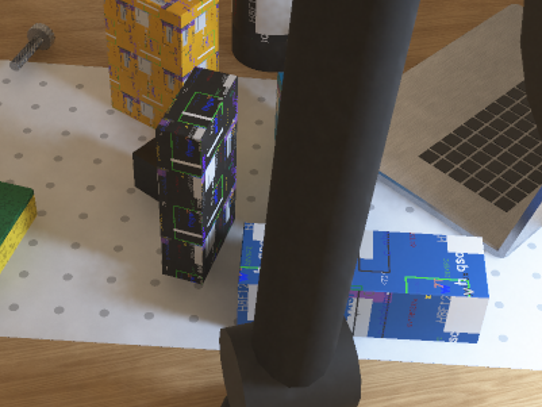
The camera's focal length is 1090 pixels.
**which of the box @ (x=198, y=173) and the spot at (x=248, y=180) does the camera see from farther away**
The spot at (x=248, y=180)

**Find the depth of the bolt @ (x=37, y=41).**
120.0 centimeters

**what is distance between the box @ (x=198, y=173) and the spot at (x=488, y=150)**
36.0 centimeters

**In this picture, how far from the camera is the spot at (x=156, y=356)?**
92.0 centimeters

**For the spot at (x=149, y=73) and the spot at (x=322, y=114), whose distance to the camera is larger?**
The spot at (x=149, y=73)

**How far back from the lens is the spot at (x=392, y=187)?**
107.5 centimeters

